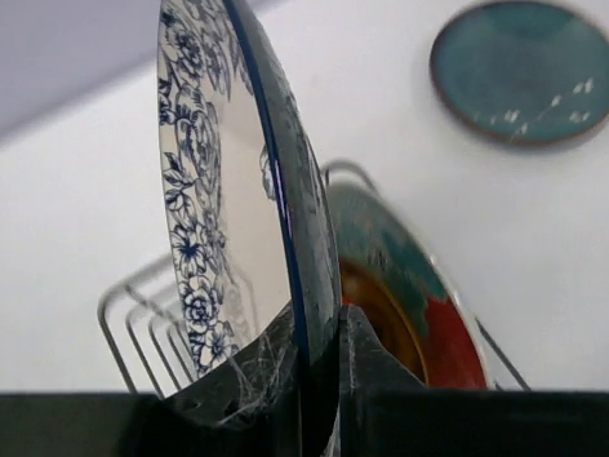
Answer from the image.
The point at column 303, row 34 or the point at column 546, row 158, farther from camera?
The point at column 303, row 34
Can you tell how far the point at column 29, row 40 is from the camera in mm?
About 584 mm
Compute the depth of the point at column 349, row 40 in camera coordinates. In mm, please.
About 648 mm
The point at column 389, row 79 vs the point at column 552, row 307, which is nearer the lens?
The point at column 552, row 307
Estimate the distance between the camera and the point at column 422, row 199. In mm, please.
About 540 mm
Measure the straight-line distance from the point at column 349, row 40 to the point at column 303, row 34. In mm, please.
About 59 mm
